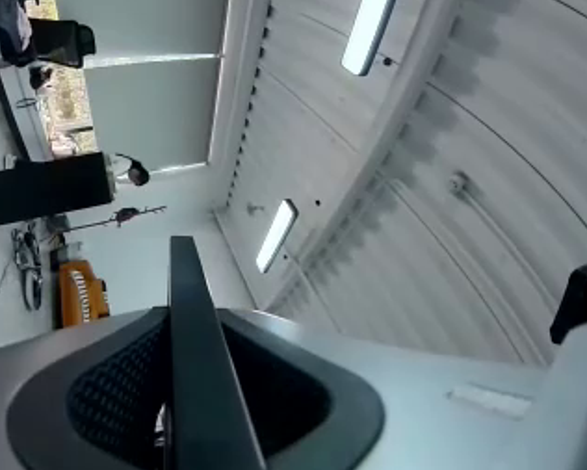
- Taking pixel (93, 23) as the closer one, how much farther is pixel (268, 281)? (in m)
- 2.18 m
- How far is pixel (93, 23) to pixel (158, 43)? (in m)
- 0.70 m
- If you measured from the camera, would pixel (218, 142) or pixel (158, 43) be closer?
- pixel (158, 43)
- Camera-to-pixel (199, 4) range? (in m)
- 2.07 m
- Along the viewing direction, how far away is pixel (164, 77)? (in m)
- 2.48 m
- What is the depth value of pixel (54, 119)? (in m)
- 2.08 m
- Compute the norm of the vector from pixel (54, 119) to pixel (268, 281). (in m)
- 3.32 m
